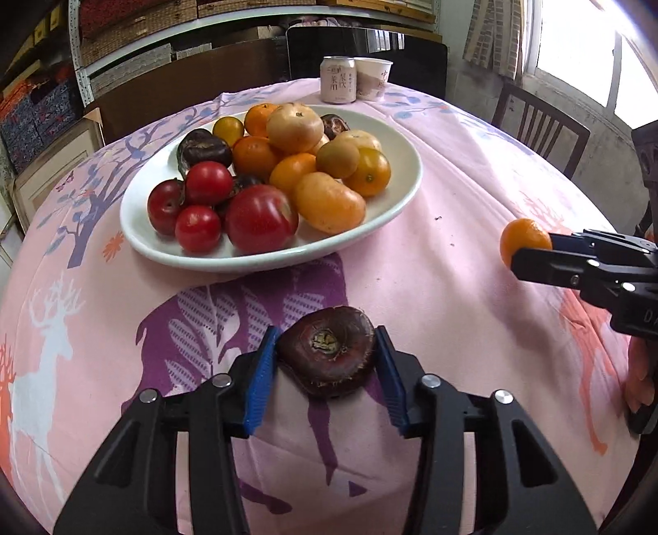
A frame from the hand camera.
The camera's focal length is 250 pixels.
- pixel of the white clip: No white clip in this image.
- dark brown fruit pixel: (x=326, y=358)
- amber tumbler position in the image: No amber tumbler in view.
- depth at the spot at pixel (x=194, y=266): 111 millimeters.
